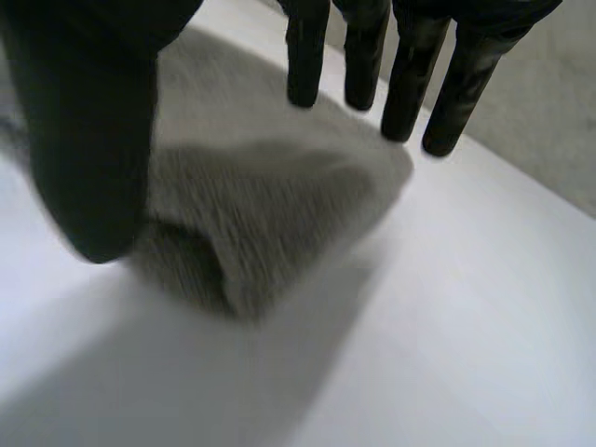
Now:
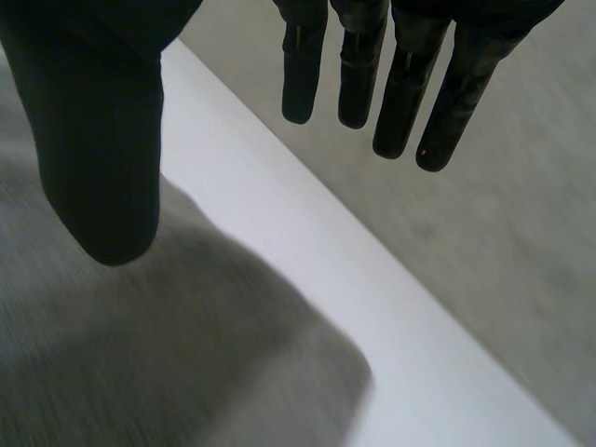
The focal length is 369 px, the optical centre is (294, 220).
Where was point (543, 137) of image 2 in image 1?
out of view
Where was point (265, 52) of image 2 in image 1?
out of view
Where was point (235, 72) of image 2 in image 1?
out of view
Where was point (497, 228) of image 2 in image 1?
[537, 48]
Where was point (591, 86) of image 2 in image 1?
out of view
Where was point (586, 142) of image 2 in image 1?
out of view
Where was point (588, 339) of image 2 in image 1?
out of view
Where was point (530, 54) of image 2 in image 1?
out of view
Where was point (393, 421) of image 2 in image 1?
[446, 238]
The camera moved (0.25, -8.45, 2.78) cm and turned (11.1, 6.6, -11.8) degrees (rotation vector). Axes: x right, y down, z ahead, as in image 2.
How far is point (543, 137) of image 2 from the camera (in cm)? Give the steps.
In image 1: out of view, so can't triangulate
Depth by eye ≈ 54.2 cm
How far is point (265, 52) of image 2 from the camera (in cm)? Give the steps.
In image 1: out of view, so can't triangulate
Depth by eye ≈ 73.8 cm
